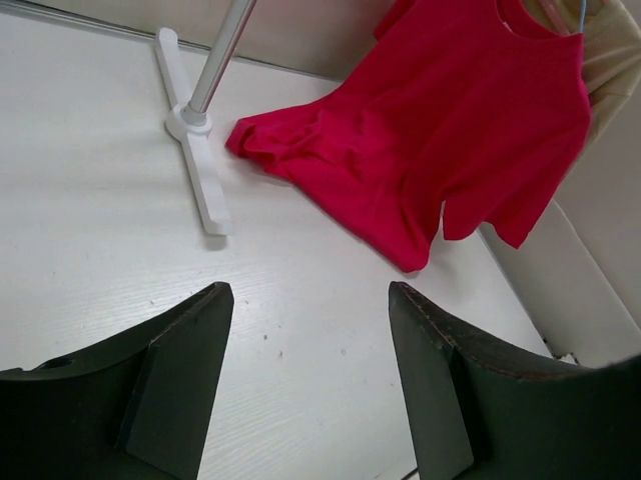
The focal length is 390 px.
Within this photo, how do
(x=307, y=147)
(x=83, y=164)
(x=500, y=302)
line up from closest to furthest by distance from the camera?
(x=83, y=164), (x=307, y=147), (x=500, y=302)

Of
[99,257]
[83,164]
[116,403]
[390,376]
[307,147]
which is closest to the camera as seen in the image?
[116,403]

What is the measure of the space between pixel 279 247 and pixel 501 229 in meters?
0.35

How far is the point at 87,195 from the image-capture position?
425 mm

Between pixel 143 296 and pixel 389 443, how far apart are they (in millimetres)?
333

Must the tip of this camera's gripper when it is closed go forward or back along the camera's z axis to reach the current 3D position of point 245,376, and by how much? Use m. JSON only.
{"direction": "forward", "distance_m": 0.272}

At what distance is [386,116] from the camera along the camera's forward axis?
2.370ft

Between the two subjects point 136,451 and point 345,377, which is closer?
point 136,451

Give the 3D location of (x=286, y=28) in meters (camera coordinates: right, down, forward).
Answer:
(-0.069, -0.414, 0.741)

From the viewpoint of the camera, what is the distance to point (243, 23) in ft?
1.38

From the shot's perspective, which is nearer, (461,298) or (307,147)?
(307,147)

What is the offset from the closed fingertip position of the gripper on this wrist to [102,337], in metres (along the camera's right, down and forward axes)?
(-0.202, 0.071, 0.217)

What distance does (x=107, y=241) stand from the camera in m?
0.41

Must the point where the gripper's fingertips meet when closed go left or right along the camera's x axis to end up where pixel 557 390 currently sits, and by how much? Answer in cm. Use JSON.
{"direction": "right", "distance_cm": 3.3}

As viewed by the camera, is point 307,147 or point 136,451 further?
point 307,147

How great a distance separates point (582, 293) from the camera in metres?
0.75

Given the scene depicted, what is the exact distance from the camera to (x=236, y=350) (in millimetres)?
430

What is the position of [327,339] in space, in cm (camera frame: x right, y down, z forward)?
(0.5, 12.0, 50.0)

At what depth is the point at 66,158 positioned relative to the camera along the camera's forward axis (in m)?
0.43

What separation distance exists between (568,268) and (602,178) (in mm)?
180

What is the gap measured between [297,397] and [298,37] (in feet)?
2.20

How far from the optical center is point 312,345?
48.5 centimetres

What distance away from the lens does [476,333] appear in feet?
0.30

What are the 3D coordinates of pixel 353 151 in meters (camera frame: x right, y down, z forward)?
(0.051, -0.162, 0.672)

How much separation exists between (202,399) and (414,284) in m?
0.56

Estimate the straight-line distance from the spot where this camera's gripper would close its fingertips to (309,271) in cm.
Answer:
39.0

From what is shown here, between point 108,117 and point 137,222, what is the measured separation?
154 mm
